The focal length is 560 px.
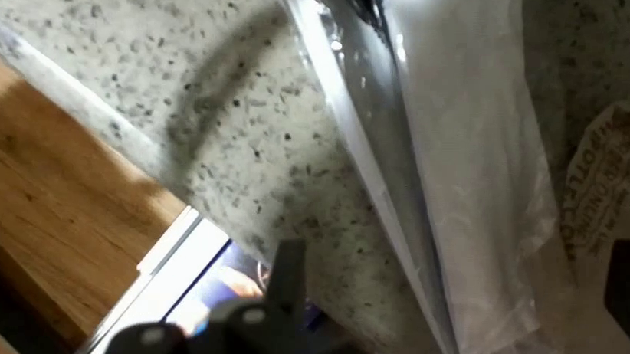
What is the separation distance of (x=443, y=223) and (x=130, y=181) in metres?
0.99

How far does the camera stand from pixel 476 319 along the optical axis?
0.18 m

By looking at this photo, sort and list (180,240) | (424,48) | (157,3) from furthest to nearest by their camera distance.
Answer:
(180,240) > (157,3) > (424,48)

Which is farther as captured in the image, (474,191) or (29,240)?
(29,240)

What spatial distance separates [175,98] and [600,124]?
0.14 meters

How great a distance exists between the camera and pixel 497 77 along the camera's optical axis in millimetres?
167

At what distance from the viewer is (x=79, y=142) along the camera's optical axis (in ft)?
3.52

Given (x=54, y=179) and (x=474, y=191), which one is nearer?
(x=474, y=191)

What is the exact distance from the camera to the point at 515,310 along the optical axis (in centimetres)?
18.2

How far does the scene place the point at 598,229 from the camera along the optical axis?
186mm

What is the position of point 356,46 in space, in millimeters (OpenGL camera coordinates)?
(12, 39, -167)

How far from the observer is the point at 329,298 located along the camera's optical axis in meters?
0.21

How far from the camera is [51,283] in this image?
111.4cm

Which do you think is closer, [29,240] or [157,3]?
[157,3]

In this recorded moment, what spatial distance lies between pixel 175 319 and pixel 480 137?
0.19m

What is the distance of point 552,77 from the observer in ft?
0.62

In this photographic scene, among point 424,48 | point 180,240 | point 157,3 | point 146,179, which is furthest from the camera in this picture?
point 146,179

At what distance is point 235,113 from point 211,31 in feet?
0.09

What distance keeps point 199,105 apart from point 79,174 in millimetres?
975

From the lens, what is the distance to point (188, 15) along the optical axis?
18.9cm

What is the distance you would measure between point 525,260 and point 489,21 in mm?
77

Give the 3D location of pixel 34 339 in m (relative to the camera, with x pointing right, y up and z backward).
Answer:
(-0.508, -0.295, -1.044)

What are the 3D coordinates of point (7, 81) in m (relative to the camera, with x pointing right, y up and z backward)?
(-0.553, 0.171, -1.058)
